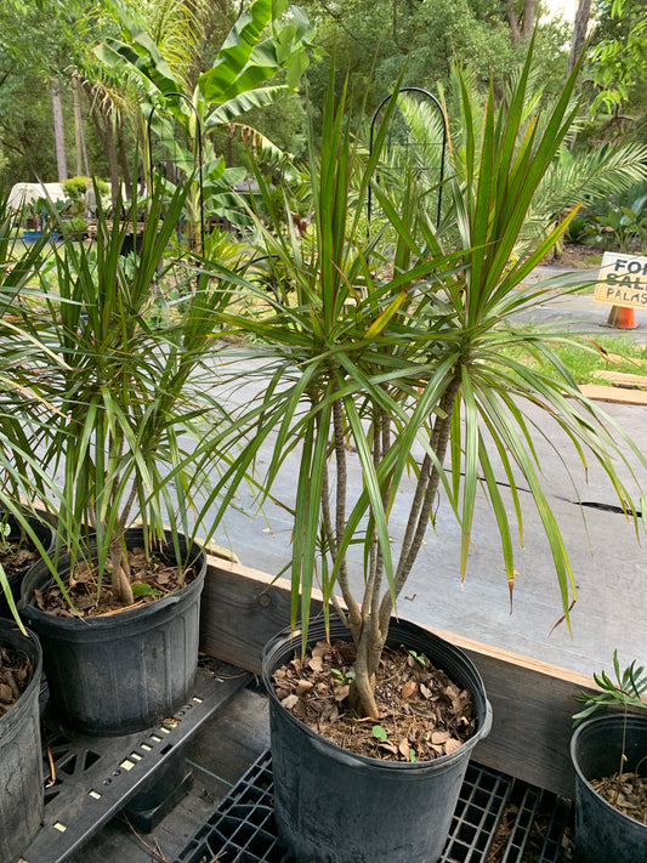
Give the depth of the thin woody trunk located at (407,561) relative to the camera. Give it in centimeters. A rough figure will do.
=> That's 109 cm.
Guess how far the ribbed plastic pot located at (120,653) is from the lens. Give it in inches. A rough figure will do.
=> About 49 in from the camera.
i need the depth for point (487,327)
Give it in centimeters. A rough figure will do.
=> Roughly 94 cm.
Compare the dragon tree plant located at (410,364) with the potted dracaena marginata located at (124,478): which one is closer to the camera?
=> the dragon tree plant
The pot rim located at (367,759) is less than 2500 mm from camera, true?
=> yep
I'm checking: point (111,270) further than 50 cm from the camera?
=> yep
